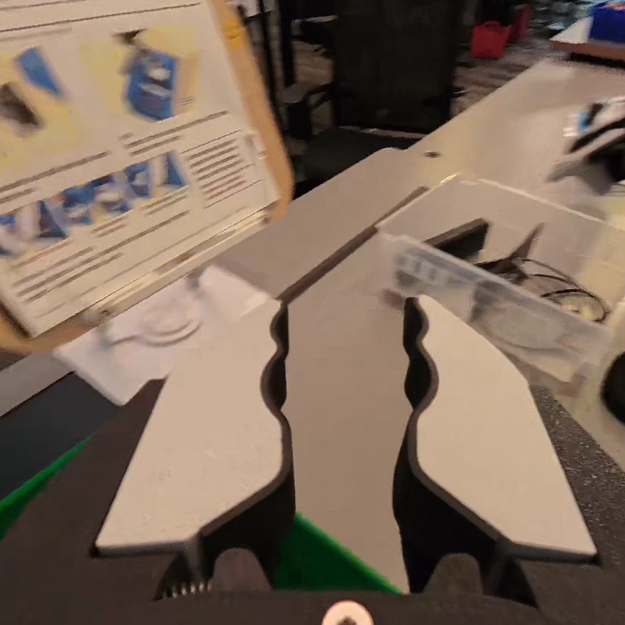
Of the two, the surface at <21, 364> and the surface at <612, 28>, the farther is the surface at <612, 28>.
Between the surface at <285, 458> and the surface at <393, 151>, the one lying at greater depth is the surface at <393, 151>.
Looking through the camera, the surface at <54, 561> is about 6.1 centimeters away.
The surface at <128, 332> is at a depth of 54.1 centimeters.
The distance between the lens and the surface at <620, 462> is 39.2 centimeters.
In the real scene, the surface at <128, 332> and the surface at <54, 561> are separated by 51.3 centimeters, point to point.
